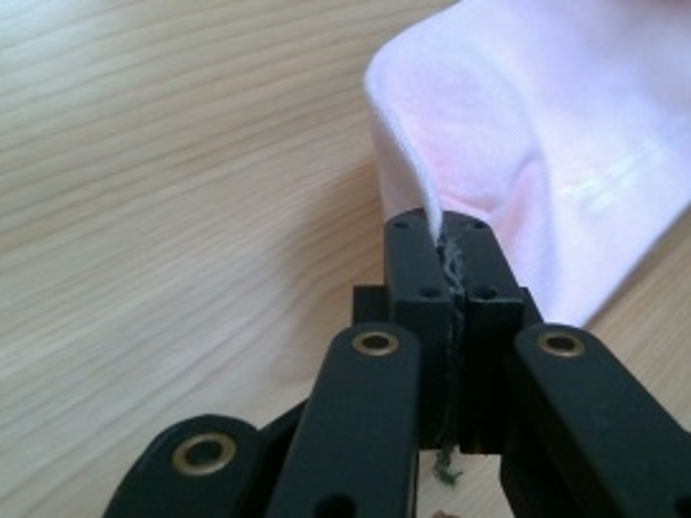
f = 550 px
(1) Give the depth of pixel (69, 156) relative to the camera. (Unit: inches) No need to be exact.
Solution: Somewhere near 5 in.
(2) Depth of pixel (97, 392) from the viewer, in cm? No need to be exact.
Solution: Maybe 11 cm.
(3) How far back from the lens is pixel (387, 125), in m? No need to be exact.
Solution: That's 0.12 m.
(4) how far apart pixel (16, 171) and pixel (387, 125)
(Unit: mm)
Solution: Around 83 mm, point to point.
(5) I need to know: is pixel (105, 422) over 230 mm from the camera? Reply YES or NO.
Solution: NO
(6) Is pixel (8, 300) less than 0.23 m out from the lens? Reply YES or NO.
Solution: YES
